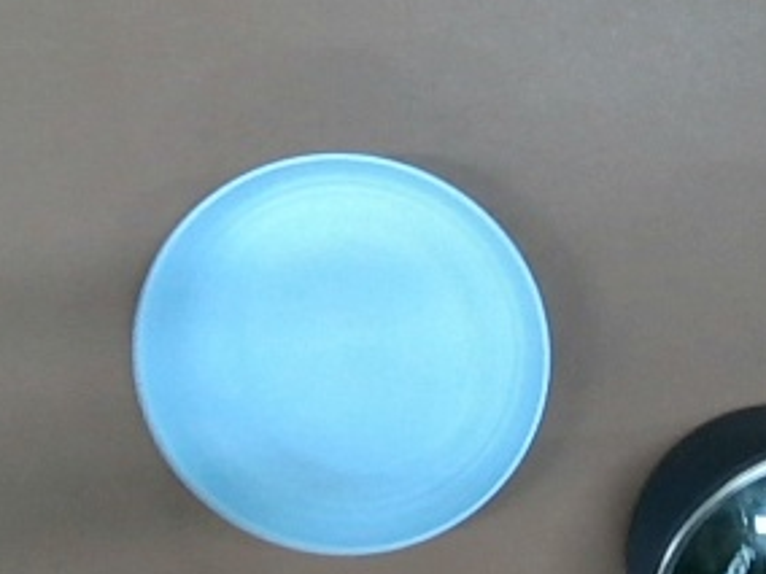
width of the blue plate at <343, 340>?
19.9 centimeters
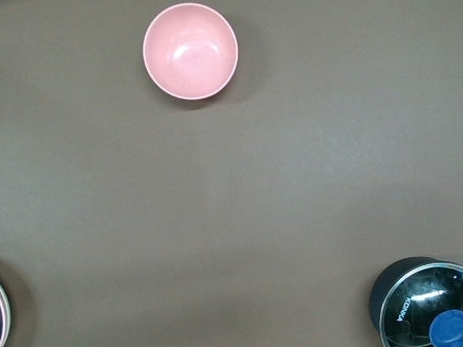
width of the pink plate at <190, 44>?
13.8 centimeters
